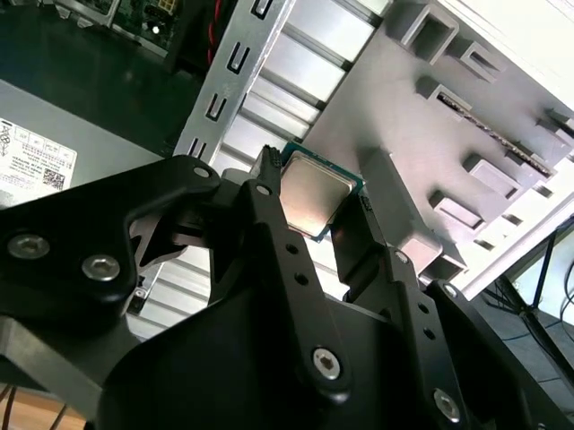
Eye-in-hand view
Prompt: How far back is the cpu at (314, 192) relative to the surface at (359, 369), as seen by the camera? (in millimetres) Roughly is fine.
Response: 76 millimeters, approximately.

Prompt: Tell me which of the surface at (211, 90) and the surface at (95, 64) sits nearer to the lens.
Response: That would be the surface at (211, 90).

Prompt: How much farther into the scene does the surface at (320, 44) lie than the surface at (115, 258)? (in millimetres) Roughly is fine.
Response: 222 millimeters more distance.

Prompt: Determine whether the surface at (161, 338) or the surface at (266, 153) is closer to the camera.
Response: It looks like the surface at (161, 338) is nearer.

